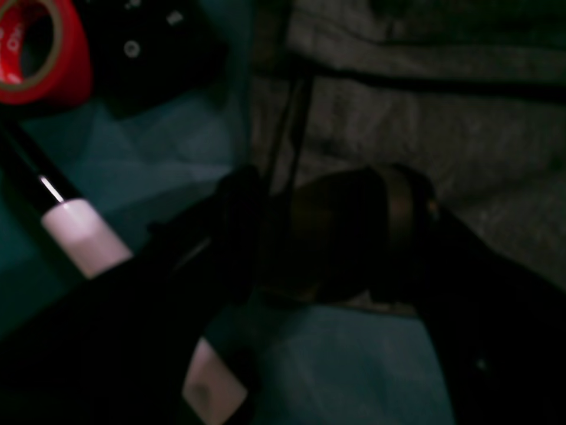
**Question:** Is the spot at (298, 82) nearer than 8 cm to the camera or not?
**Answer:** no

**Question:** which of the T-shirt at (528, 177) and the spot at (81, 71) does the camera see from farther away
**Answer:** the spot at (81, 71)

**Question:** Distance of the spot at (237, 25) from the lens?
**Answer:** 12 cm

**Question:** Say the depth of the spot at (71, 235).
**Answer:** 13 cm

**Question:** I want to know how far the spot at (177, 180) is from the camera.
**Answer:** 13 cm

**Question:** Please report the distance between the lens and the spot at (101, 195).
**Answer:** 14 cm

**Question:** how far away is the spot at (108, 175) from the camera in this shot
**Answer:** 14 cm

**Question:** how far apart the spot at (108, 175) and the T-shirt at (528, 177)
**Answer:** 16 cm

